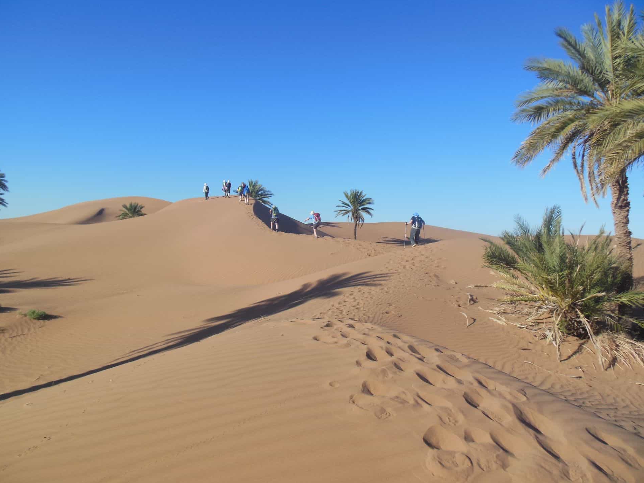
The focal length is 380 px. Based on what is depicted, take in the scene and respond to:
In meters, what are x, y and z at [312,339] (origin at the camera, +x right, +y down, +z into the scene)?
(-0.15, 1.45, 5.66)

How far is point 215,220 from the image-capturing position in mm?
28352

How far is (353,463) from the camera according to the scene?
2738 millimetres

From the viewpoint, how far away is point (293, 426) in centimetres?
318

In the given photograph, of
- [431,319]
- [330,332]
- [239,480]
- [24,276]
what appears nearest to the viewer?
[239,480]

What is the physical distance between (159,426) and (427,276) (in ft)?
32.0

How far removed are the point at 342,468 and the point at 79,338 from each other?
420 inches

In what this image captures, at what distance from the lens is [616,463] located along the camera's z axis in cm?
298

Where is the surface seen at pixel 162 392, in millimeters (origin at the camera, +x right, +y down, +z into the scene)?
(-1650, 1564, 3937)

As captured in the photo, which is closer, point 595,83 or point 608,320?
point 608,320

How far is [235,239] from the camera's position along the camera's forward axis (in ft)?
76.5

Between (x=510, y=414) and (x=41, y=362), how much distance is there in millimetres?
10151

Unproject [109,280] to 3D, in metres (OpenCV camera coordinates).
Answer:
(-9.68, 1.79, 17.37)

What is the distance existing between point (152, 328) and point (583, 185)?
12.5 m

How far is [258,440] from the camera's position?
300 centimetres

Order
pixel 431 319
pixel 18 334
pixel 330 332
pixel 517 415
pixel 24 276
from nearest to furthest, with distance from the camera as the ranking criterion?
pixel 517 415, pixel 330 332, pixel 431 319, pixel 18 334, pixel 24 276

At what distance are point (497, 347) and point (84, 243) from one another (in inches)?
908

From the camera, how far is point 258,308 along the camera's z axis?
11.7m

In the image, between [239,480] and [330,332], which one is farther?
[330,332]

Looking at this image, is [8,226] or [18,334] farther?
[8,226]

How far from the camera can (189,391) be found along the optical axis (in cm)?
393

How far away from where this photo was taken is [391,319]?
8.08 meters

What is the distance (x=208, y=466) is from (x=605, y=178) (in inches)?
340
